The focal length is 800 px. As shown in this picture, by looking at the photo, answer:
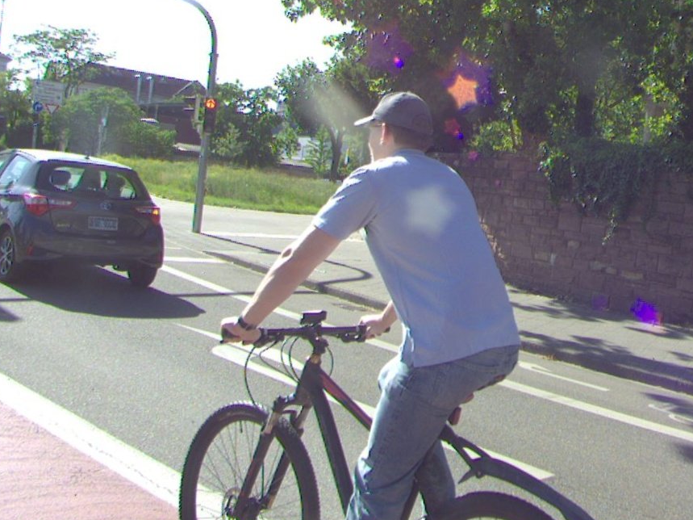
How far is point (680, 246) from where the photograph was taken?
11140mm

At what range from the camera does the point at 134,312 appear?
915 centimetres

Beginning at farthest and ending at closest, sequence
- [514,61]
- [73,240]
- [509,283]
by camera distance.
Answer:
[514,61] → [73,240] → [509,283]

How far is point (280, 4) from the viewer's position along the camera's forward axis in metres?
14.6

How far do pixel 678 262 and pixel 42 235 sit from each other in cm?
829

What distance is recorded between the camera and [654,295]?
11.6 metres

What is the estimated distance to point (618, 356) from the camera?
8784mm

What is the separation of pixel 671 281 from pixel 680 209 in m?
1.05

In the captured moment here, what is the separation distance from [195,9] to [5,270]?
36.1 ft

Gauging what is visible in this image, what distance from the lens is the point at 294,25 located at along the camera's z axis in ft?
47.9

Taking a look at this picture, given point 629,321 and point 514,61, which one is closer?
point 629,321

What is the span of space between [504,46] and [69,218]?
7635mm

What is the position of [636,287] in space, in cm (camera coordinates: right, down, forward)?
(451, 44, 1188)

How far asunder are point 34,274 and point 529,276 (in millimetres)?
9820

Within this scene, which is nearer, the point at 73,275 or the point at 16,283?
the point at 16,283

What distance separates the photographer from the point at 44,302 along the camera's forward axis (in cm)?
922

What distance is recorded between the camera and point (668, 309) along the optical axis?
11.3 meters

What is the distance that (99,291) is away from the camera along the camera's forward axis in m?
10.4

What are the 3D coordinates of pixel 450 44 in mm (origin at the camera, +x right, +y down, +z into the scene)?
(2535, -5007, 19030)

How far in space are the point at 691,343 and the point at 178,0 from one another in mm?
14081

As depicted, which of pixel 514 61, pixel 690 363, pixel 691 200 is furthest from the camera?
pixel 514 61

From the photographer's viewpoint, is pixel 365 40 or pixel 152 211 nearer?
pixel 152 211

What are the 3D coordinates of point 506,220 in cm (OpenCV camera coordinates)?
(47, -11, 233)
